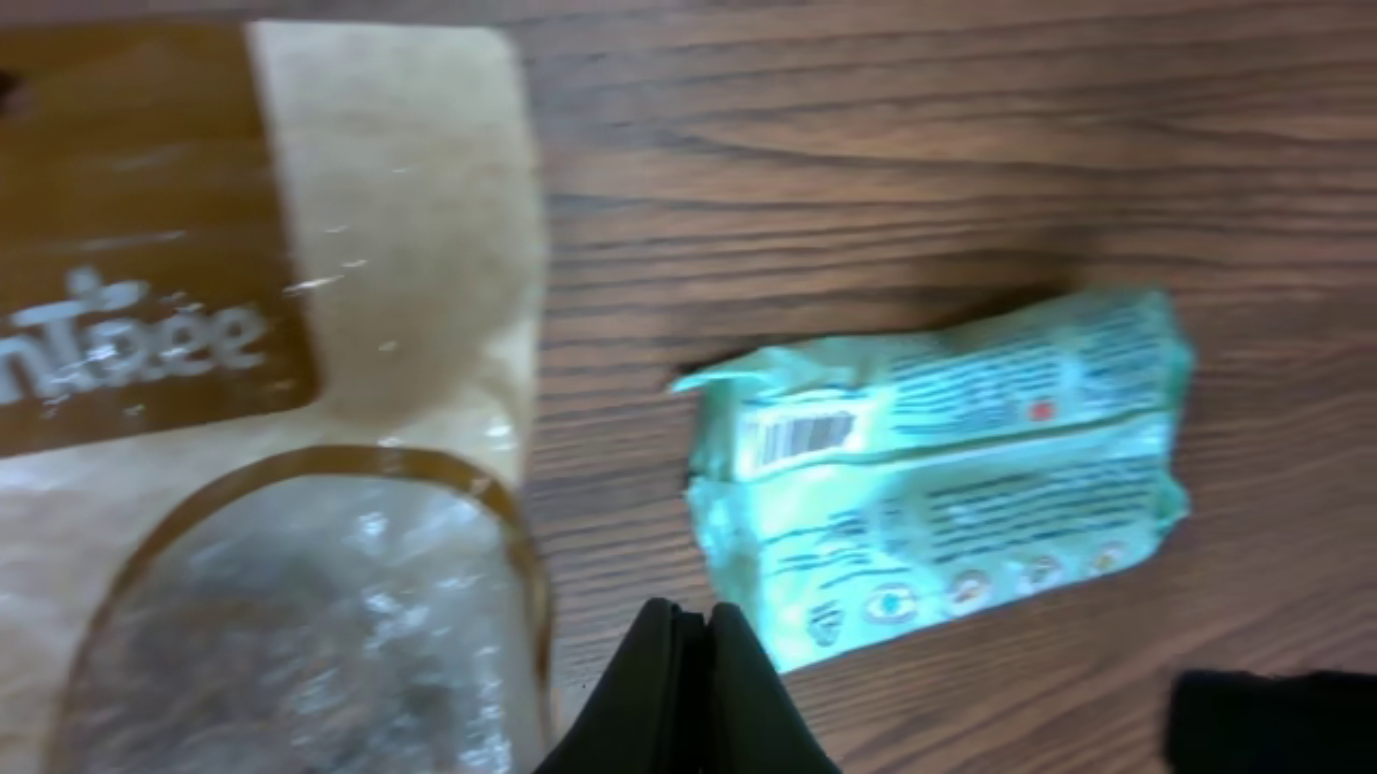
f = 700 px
**Across, is the teal packet at column 930, row 480 bigger than 10 cm? Write 1 for yes and 0 for no.**
0

**Can u tell how long the teal packet at column 930, row 480 is
Report lengths in centimeters.**
12.2 cm

**Distance of the barcode at column 786, row 437 from the lens (centimeters)?**
14.9 cm

